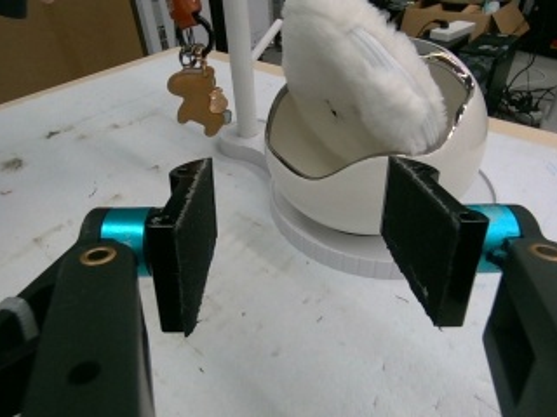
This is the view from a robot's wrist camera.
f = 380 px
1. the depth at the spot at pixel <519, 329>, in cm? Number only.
7.1
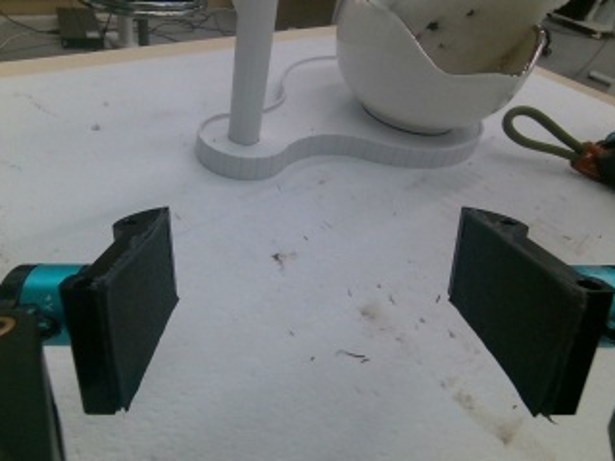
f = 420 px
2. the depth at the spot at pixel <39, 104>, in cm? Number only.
26.9
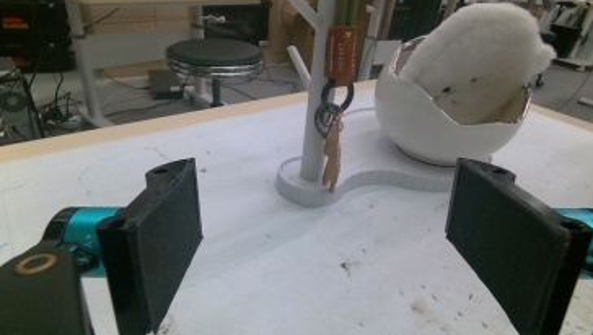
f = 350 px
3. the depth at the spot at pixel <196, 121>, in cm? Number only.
40.6
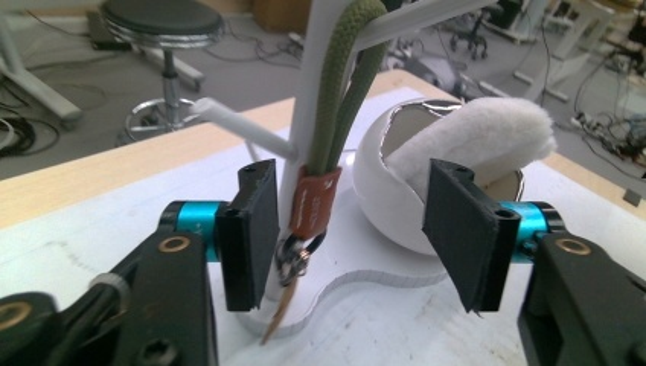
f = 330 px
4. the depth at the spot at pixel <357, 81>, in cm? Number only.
12.7
